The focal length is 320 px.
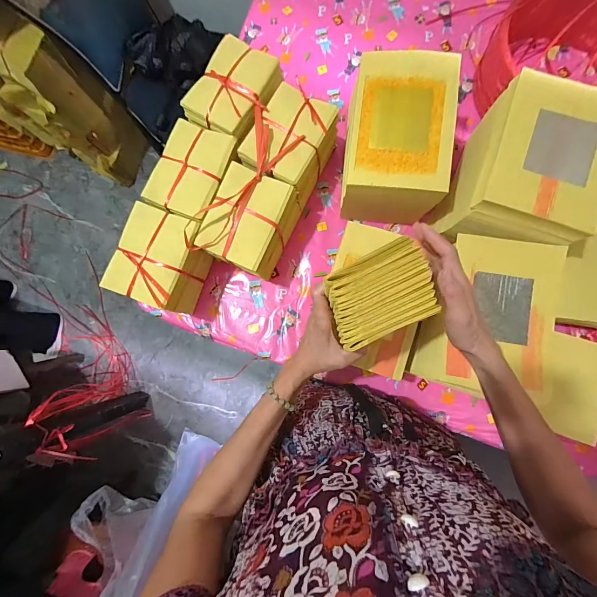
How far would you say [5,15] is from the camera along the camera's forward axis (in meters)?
0.838

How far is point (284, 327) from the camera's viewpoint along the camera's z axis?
657mm

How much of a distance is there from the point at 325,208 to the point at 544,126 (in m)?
0.380

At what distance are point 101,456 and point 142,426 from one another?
0.187 m

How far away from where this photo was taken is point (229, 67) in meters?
0.574

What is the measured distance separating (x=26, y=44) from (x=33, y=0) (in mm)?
213

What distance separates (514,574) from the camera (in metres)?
0.197

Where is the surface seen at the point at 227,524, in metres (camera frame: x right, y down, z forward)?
(-0.085, 0.270, 0.381)

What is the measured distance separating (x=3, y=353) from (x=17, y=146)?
97.1 centimetres

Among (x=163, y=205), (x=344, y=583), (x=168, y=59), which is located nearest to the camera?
(x=344, y=583)

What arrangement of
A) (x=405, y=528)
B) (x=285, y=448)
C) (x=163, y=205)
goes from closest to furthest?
(x=405, y=528), (x=285, y=448), (x=163, y=205)

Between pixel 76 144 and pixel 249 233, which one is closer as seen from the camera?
pixel 249 233

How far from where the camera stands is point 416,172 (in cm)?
50.6

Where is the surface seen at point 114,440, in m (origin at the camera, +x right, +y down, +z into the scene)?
(-0.722, 0.557, 1.253)

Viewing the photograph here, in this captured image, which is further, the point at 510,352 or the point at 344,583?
the point at 510,352

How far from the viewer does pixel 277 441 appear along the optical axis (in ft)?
1.516

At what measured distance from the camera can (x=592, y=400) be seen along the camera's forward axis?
0.512 m

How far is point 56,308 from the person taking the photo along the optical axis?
1444 mm

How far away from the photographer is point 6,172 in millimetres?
1512

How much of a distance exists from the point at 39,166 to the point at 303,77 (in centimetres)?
149.4

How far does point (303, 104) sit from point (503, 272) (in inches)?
17.74

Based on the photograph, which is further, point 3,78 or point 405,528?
point 3,78

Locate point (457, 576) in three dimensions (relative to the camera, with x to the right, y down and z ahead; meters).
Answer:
(0.099, 0.173, 0.199)
